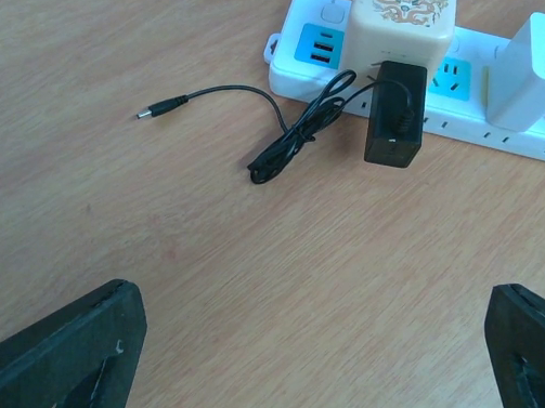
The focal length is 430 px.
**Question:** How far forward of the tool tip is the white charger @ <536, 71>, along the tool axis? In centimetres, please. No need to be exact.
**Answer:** 15 cm

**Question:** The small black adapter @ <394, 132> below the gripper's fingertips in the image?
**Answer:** no

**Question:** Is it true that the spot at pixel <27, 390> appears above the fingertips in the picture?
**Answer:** no

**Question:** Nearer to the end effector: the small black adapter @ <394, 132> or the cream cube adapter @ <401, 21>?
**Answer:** the small black adapter

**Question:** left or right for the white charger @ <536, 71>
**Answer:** right

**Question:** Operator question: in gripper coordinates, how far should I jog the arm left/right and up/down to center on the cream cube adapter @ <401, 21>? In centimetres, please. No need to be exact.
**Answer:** 4 cm right, then 4 cm up

